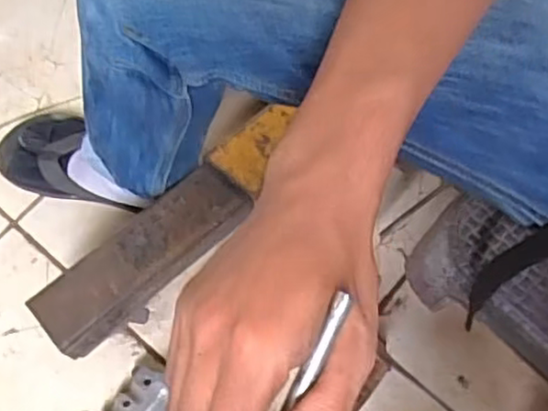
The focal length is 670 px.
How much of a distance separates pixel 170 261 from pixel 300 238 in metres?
0.39

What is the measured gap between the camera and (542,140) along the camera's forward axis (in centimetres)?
42.6

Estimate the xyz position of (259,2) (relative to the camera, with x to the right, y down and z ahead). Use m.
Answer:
(-0.009, -0.117, 0.387)

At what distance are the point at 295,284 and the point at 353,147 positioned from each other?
69 mm

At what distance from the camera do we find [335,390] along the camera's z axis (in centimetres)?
25.2

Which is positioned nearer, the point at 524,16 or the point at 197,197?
the point at 524,16

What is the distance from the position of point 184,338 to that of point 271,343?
0.150 ft

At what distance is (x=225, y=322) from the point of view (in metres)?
0.25

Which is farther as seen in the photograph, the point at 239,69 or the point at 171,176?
the point at 171,176

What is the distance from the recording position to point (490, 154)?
44.0 cm

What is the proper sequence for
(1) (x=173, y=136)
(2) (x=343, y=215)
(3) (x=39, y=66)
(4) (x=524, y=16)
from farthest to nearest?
(3) (x=39, y=66) > (1) (x=173, y=136) > (4) (x=524, y=16) > (2) (x=343, y=215)

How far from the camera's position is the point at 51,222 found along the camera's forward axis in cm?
82.7

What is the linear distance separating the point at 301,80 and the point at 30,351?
517 mm

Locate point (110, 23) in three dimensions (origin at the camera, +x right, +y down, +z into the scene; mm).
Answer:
(-103, -115, 416)

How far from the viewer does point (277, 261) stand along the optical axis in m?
0.27

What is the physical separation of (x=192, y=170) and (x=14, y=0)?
1.487 ft

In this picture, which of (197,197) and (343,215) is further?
(197,197)

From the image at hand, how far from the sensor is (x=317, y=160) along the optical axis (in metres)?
0.29

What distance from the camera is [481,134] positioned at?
0.43m

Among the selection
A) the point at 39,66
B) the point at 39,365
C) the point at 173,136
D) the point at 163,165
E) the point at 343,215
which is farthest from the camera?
the point at 39,66

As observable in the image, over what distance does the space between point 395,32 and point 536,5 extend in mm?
146

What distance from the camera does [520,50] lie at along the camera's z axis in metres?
0.40

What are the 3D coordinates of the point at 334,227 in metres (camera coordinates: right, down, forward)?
(0.025, 0.009, 0.277)
